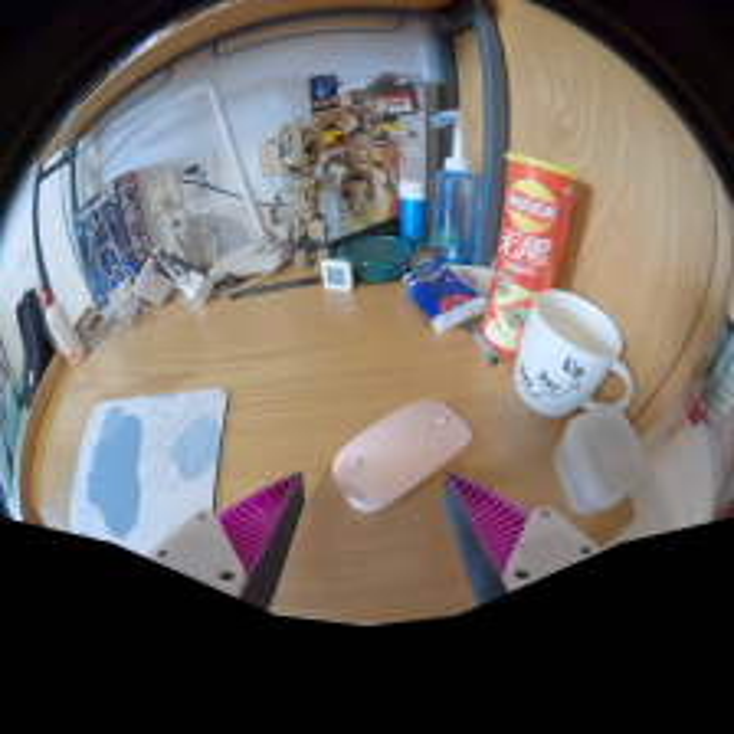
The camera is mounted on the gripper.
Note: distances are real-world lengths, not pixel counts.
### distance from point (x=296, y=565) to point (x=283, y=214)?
about 56.2 centimetres

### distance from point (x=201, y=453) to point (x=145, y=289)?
about 38.3 centimetres

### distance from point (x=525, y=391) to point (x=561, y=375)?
about 5.2 centimetres

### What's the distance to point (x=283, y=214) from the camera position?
about 49.1 centimetres

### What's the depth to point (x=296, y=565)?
about 16.3 centimetres

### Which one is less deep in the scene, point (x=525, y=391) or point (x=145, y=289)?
point (x=525, y=391)

